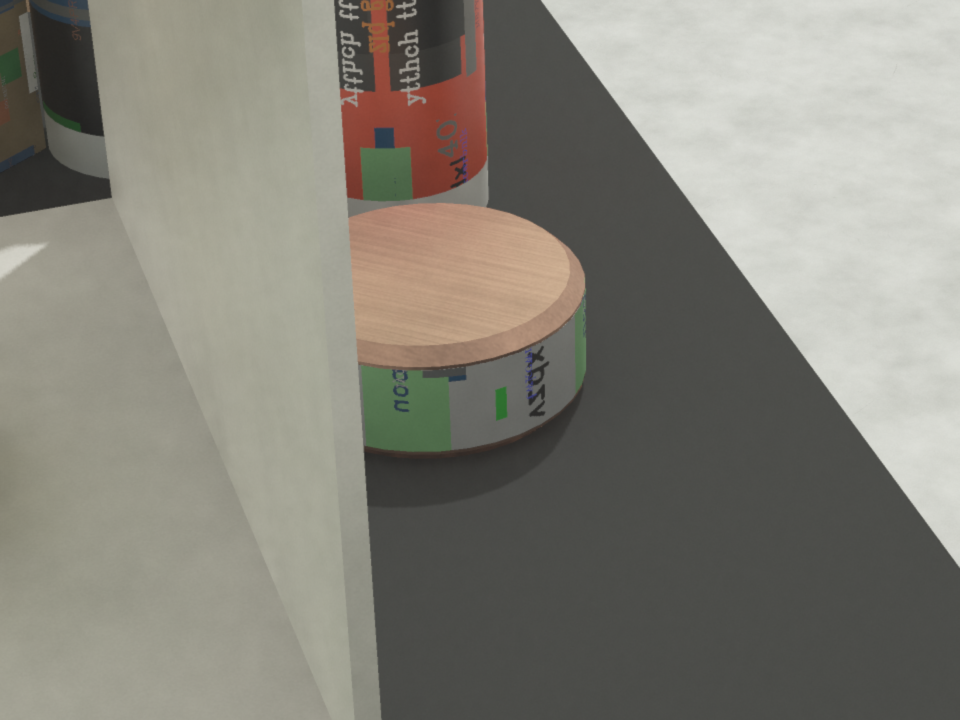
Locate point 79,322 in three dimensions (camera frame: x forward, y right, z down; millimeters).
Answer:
(703, -114, -11)

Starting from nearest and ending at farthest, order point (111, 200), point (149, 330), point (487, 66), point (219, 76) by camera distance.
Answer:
point (219, 76), point (149, 330), point (111, 200), point (487, 66)

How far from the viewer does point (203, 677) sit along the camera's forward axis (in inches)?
22.27

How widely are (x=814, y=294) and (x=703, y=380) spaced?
130.2cm

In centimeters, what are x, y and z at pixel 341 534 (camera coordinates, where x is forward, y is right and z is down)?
(49.7, -2.8, 3.5)

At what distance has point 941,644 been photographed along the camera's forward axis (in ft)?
1.893

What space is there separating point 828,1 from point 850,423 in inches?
72.62

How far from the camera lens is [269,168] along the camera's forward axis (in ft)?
1.631

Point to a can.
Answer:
(462, 328)

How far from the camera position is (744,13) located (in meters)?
2.428

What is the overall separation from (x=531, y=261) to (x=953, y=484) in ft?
3.676

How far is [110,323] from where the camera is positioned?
702mm

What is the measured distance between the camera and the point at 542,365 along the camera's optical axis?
0.644 metres

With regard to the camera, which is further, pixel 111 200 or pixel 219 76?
pixel 111 200

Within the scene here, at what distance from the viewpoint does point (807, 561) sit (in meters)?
0.606

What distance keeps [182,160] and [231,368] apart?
0.180 feet

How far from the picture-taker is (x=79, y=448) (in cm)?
64.8

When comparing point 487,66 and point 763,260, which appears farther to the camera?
point 763,260
